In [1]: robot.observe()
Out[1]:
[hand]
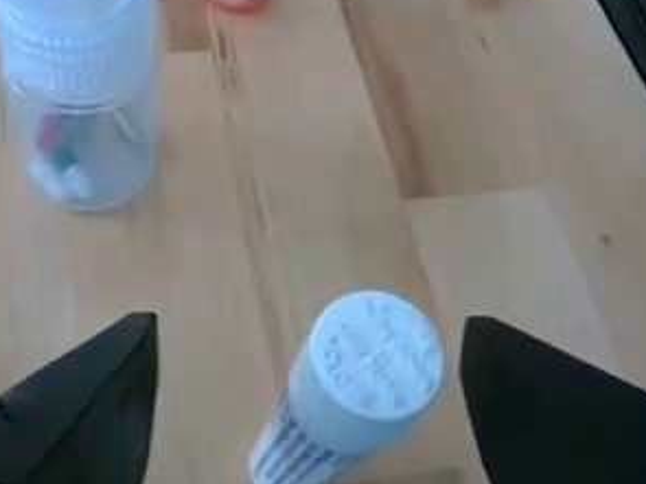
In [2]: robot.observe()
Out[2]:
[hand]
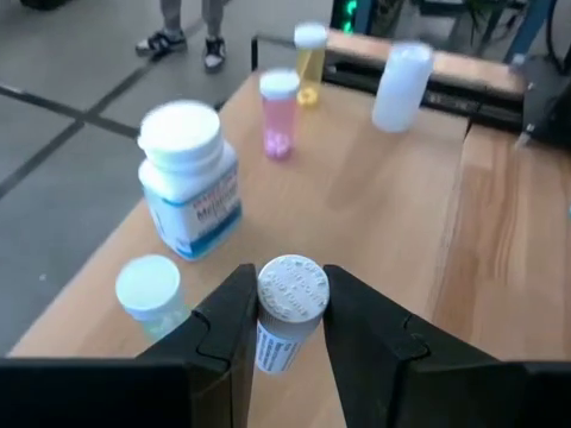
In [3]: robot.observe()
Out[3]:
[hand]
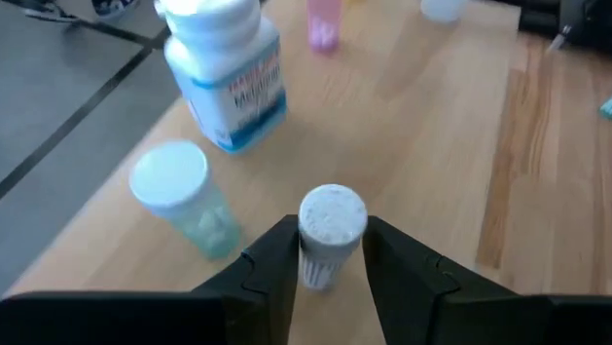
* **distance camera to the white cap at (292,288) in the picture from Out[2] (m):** 0.092
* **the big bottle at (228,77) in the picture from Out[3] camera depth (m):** 0.142
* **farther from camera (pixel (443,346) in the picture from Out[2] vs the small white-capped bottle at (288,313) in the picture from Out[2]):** small white-capped bottle at (288,313) in the picture from Out[2]
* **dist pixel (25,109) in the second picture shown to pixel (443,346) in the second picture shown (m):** 2.367
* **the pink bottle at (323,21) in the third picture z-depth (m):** 0.218
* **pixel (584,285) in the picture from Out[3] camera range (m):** 0.278
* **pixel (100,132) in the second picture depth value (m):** 1.803
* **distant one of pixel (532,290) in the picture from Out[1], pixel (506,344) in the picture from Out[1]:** pixel (532,290) in the picture from Out[1]
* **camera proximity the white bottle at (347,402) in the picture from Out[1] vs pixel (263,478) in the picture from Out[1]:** white bottle at (347,402) in the picture from Out[1]
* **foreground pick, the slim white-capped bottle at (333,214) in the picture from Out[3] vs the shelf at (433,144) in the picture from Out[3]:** slim white-capped bottle
